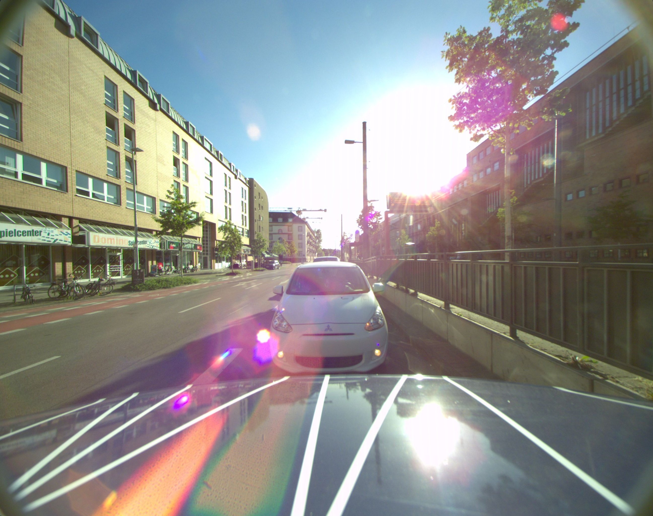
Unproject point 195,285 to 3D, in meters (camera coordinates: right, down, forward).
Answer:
(-10.01, 1.89, 17.36)

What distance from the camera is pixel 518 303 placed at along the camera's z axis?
2.42 m

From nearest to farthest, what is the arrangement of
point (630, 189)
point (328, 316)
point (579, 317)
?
point (579, 317)
point (328, 316)
point (630, 189)

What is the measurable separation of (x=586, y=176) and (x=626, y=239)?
24.8 ft

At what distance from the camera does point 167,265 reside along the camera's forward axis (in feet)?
84.9

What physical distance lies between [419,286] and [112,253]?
81.2 ft

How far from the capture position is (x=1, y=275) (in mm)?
12857

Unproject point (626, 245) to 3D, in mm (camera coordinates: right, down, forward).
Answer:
(27024, -1347, 20741)

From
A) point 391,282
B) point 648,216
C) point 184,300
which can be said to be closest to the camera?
point 391,282

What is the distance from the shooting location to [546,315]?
2095mm

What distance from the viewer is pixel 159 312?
26.1 feet

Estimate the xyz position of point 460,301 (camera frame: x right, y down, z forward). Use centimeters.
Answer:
(200, 62, 345)

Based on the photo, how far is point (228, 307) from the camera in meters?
8.47

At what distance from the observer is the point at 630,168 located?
2046cm

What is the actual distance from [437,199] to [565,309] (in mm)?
62343

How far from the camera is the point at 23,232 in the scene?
1269 cm

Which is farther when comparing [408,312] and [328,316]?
[408,312]

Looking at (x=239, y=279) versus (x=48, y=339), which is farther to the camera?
(x=239, y=279)

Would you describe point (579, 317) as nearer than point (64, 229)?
Yes

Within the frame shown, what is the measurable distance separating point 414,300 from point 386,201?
4816 mm

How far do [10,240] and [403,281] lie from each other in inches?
784

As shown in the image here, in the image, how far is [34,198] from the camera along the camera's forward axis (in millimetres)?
13579

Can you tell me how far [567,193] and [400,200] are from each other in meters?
30.3
